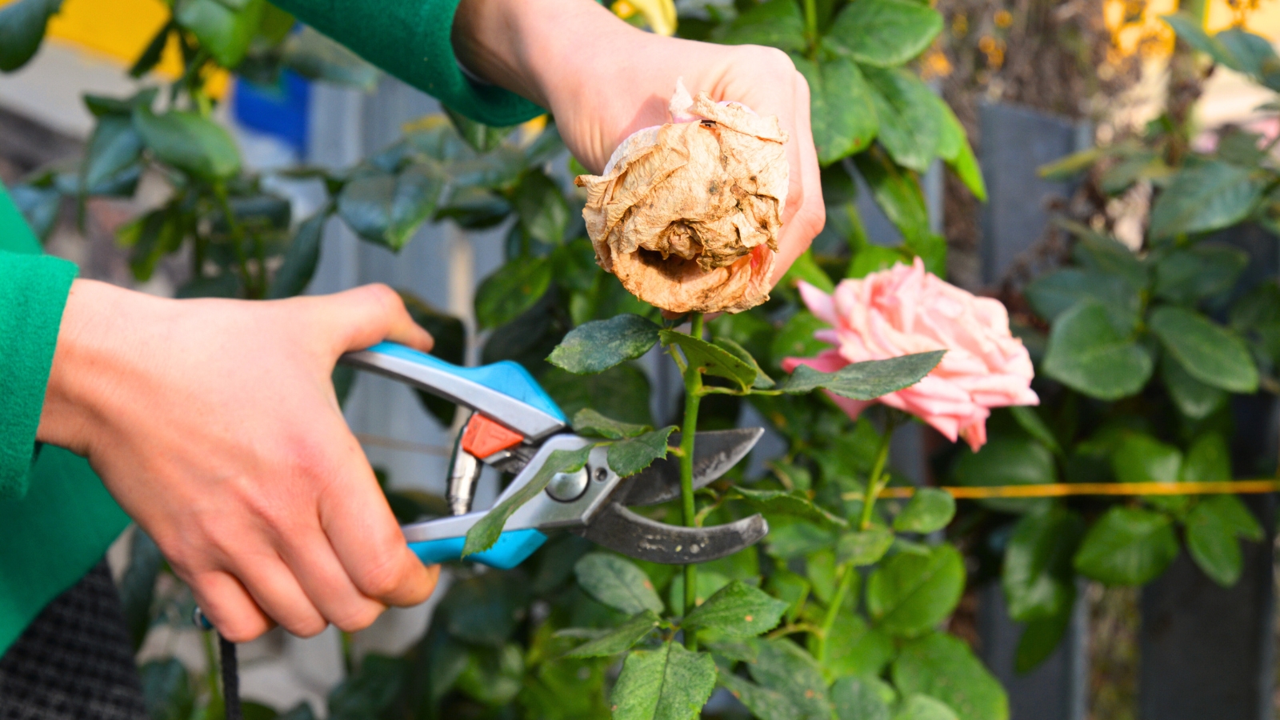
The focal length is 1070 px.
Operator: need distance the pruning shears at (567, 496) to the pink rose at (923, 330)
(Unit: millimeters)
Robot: 137 millimeters
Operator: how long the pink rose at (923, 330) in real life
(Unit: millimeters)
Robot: 91 millimeters
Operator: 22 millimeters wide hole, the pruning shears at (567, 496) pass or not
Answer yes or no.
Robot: no
